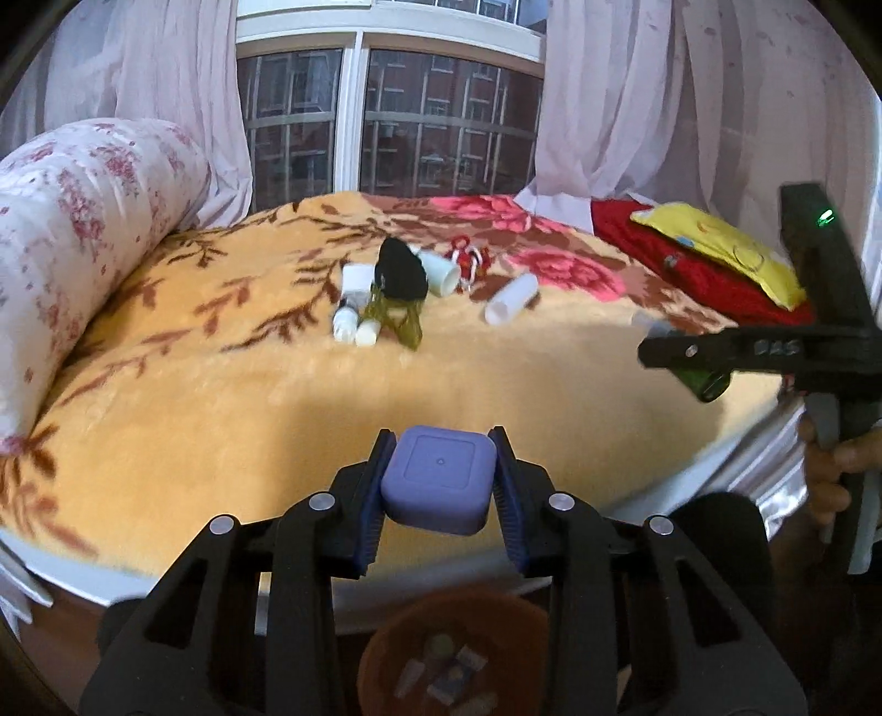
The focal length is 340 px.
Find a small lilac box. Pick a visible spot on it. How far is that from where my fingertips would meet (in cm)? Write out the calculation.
Where the fingertips would meet: pixel (442, 446), depth ≈ 13.1 cm
Small lilac box: pixel (436, 486), depth ≈ 8.8 cm
Forward = object depth - fingertip depth = 8.8 - 13.1 = -4.3 cm
Right of the fingertips ≈ -0.2 cm
Down from the fingertips ≈ 0.0 cm
Total distance = √(forward² + right² + down²) = √((-4.3)² + (-0.2)² + 0.0²) = 4.3 cm
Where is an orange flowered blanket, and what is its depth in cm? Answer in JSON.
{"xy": [209, 394], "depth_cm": 18.4}
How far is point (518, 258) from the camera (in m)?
0.51
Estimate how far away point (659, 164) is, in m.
0.68
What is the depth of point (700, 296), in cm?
49.2
